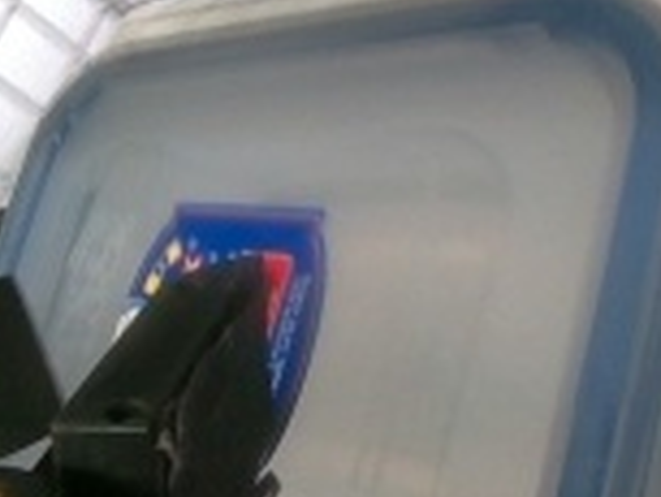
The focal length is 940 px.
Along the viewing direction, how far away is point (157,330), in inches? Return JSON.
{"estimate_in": 3.3}
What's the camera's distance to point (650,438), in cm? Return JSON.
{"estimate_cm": 7.6}
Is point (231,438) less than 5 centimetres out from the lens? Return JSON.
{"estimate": false}
